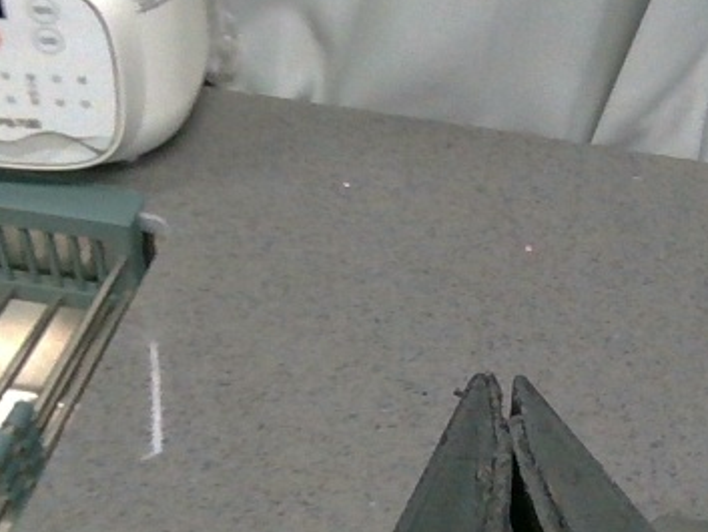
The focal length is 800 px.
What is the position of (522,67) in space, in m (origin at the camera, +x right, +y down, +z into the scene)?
(0.134, -0.158, 0.625)

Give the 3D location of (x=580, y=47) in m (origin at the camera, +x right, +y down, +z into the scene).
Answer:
(0.176, -0.170, 0.606)

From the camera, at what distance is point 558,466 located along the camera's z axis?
0.259 ft

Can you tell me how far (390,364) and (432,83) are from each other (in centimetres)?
28.0

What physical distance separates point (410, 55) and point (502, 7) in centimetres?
8.2

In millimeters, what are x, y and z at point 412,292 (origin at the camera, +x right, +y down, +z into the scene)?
(37, 16, 504)

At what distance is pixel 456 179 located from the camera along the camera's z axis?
1.984 feet

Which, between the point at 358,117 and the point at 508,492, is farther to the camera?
the point at 358,117

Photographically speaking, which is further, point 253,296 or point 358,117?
point 358,117

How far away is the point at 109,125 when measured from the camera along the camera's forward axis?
1.718ft

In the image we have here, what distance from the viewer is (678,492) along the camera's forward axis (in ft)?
1.326

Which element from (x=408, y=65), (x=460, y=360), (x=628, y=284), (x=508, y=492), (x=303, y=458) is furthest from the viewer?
(x=408, y=65)

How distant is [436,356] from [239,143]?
0.249m

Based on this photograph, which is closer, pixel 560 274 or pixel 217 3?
pixel 560 274

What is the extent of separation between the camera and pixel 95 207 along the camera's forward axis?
1.786ft

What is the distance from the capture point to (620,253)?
552 millimetres

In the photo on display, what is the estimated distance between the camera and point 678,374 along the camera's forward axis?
468mm

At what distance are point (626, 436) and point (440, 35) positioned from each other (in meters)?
0.341

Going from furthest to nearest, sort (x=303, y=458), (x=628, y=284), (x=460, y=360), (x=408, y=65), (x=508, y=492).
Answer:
(x=408, y=65), (x=628, y=284), (x=460, y=360), (x=303, y=458), (x=508, y=492)

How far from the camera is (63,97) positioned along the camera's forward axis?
508 mm

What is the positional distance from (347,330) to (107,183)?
0.696ft

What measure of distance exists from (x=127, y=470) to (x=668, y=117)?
50.1cm

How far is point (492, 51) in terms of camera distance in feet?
2.034
